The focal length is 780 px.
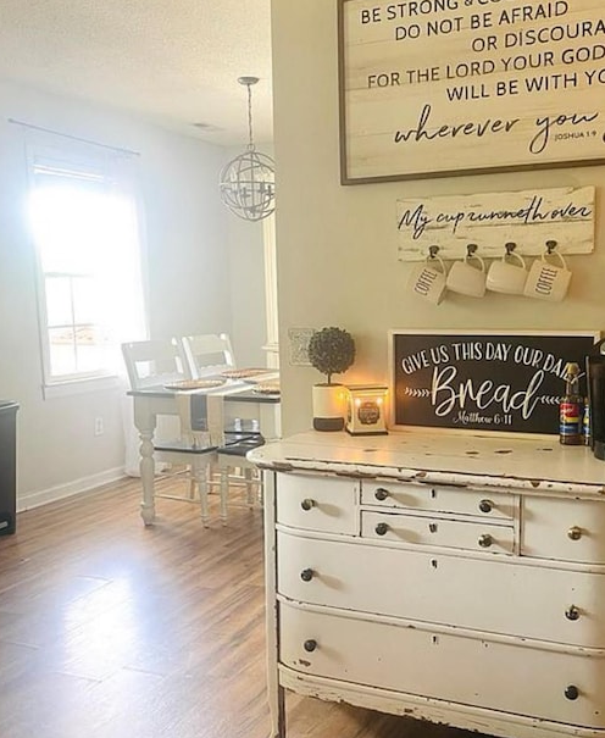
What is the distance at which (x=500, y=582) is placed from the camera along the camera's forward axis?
5.87ft

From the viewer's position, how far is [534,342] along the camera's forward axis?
7.09 feet

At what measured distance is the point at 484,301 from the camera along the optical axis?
7.33ft

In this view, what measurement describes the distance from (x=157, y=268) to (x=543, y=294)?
13.4 ft

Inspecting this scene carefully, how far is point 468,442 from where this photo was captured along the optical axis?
7.01 feet

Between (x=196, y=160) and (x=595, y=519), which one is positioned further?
(x=196, y=160)

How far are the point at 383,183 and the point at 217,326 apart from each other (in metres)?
4.26

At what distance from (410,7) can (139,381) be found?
2.79m

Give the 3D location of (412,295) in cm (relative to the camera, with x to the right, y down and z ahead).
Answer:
(33, -22, 233)

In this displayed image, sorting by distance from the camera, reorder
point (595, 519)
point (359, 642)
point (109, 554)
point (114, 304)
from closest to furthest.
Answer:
point (595, 519)
point (359, 642)
point (109, 554)
point (114, 304)

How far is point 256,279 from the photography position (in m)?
6.54

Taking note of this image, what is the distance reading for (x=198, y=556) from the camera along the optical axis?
12.4 feet

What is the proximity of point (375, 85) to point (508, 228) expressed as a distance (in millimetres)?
582

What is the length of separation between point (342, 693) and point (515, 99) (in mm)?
1658

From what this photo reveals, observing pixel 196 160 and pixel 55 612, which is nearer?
pixel 55 612

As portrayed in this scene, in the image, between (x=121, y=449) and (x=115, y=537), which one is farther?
(x=121, y=449)

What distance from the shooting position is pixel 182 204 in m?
6.04

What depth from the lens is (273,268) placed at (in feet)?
21.4

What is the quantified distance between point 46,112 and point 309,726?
394 centimetres

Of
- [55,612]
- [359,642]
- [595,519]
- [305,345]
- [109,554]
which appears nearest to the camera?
[595,519]

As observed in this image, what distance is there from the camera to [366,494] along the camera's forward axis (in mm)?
1919

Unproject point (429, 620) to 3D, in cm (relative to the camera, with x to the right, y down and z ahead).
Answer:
(31, 62, 188)

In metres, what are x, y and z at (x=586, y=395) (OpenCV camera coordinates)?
(0.75, 0.07, 2.04)
